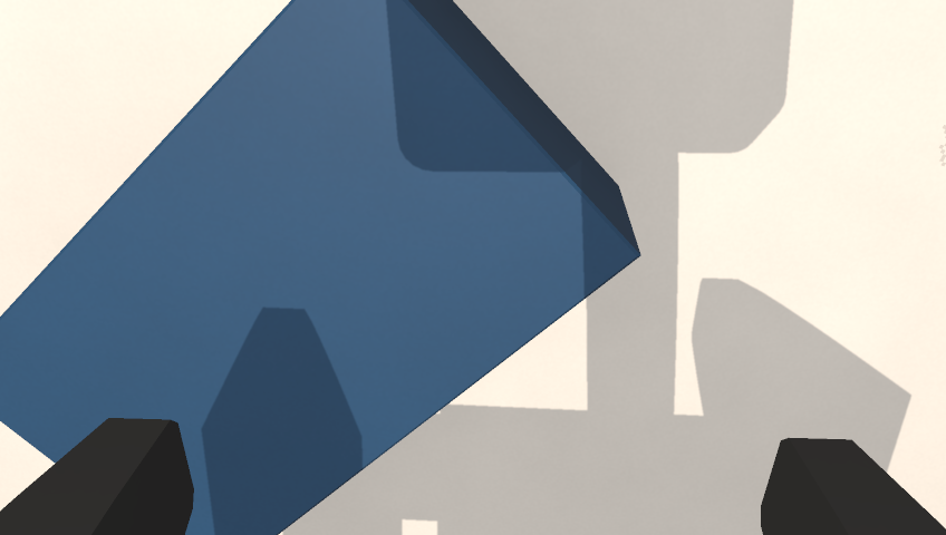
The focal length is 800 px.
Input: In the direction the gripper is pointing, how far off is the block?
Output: 4.3 cm
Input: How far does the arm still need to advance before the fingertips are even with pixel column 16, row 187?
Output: 8.1 cm
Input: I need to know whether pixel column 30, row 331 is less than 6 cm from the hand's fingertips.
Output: No
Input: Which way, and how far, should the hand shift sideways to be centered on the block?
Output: 2.6 cm left
